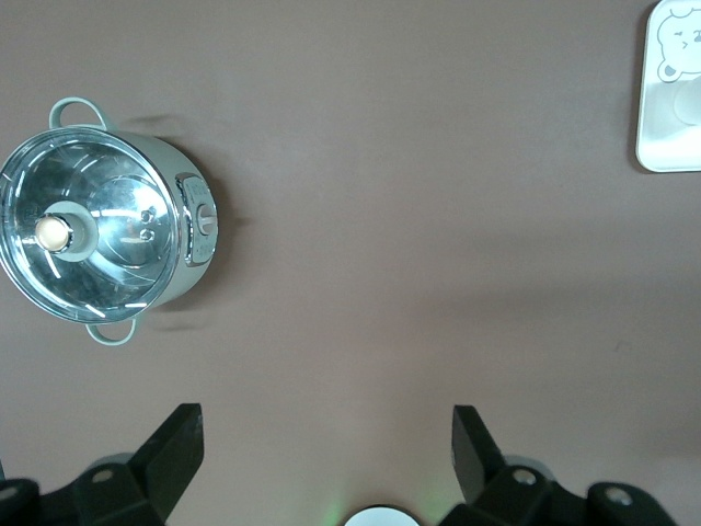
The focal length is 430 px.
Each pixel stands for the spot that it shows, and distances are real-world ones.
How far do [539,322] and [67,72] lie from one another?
783mm

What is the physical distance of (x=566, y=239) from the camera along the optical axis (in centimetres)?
60.6

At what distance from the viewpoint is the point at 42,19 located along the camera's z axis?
1.971 feet

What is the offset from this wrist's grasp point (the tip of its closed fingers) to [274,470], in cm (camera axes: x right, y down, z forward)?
(-12.2, 27.6, 53.9)

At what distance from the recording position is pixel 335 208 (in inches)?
24.41

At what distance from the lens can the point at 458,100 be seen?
0.583m

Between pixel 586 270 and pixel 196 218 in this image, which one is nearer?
pixel 196 218

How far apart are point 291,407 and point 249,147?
407 millimetres

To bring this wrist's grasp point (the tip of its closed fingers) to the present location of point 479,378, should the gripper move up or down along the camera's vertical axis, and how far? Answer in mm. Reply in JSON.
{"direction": "down", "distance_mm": 108}

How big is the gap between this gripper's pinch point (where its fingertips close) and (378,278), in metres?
0.474

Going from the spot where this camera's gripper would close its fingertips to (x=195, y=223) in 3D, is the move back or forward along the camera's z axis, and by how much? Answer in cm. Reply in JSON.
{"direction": "forward", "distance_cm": 36.4}

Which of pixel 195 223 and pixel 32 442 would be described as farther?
pixel 32 442

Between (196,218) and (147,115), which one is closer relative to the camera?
(196,218)

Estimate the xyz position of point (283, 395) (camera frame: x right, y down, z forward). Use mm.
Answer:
(-113, 204, 678)

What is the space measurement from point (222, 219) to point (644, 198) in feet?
1.986

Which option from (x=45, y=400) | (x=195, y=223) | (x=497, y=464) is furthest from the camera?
(x=45, y=400)

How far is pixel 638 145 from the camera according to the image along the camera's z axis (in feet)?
1.879

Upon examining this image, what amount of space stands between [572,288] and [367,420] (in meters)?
0.370

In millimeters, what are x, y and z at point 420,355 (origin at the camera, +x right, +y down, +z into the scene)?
(101, 135, 651)

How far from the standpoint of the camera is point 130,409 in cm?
70.1

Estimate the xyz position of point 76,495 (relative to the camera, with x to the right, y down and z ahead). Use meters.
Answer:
(-0.067, 0.055, 0.101)

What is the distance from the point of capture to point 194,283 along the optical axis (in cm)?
61.0

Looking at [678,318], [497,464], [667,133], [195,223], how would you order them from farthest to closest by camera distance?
[678,318] → [667,133] → [195,223] → [497,464]

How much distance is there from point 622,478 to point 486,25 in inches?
27.90

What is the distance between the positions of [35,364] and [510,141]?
2.709 ft

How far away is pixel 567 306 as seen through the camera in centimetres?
62.3

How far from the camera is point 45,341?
689 mm
